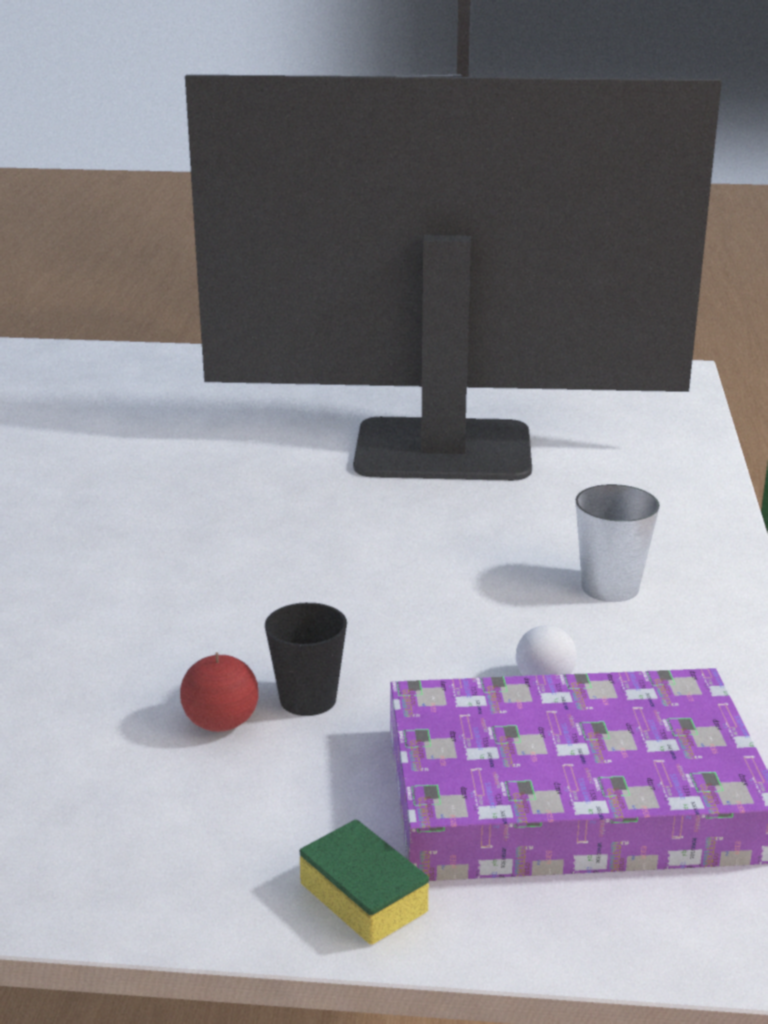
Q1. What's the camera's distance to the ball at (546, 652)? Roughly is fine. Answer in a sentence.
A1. The ball at (546, 652) is at a depth of 4 feet.

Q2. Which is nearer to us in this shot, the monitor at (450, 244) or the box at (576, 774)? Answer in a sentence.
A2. Of the two, the monitor at (450, 244) and the box at (576, 774), the one nearest the camera is the box.

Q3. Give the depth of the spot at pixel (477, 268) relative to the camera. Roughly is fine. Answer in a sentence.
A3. The distance from the camera to the spot at pixel (477, 268) is 6 feet.

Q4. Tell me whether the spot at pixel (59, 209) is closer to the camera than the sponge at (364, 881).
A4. No.

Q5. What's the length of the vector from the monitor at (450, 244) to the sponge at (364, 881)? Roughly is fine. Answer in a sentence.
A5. The distance from the monitor at (450, 244) to the sponge at (364, 881) is 3 feet.

